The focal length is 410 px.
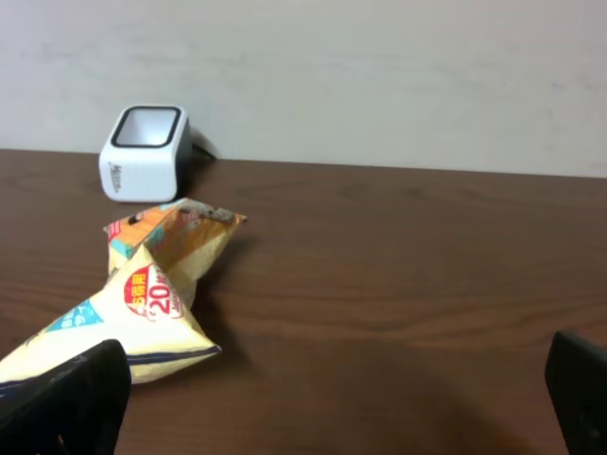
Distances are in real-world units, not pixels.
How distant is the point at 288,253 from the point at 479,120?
13.42 inches

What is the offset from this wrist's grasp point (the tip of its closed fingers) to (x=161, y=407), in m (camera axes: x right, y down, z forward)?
(-0.097, 0.082, 0.175)

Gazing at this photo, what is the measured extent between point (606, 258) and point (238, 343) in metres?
0.377

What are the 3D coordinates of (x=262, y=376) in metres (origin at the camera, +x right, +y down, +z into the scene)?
(-0.028, 0.104, 0.289)

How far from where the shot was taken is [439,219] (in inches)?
18.50

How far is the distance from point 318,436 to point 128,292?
142 mm

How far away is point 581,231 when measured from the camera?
445 mm

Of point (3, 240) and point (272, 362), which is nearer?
point (272, 362)

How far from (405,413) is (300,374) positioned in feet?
0.247

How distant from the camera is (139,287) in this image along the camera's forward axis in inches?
9.57

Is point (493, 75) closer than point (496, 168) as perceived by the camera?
Yes

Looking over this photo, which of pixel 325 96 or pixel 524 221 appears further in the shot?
pixel 325 96

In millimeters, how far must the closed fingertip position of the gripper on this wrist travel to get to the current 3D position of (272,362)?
215

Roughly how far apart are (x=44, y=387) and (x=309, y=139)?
21.40 inches

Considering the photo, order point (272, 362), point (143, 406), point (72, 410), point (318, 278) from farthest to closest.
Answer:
point (318, 278), point (272, 362), point (143, 406), point (72, 410)

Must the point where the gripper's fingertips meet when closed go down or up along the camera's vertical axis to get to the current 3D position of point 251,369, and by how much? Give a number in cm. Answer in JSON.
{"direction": "down", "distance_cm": 6.6}

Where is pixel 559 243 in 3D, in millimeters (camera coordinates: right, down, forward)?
(277, 17, 425)

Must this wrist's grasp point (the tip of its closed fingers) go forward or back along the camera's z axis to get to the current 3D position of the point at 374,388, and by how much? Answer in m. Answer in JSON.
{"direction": "forward", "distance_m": 0.183}

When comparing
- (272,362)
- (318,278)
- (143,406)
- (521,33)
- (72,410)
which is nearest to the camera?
(72,410)

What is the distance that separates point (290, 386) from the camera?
28.1 centimetres

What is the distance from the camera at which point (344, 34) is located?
0.518m

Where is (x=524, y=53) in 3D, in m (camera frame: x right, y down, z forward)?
(0.283, -0.223, 0.504)

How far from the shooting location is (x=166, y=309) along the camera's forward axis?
0.237 m

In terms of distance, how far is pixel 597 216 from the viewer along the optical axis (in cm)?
47.5

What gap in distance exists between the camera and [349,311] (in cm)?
34.2

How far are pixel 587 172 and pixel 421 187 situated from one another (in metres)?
0.262

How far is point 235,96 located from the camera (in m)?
0.572
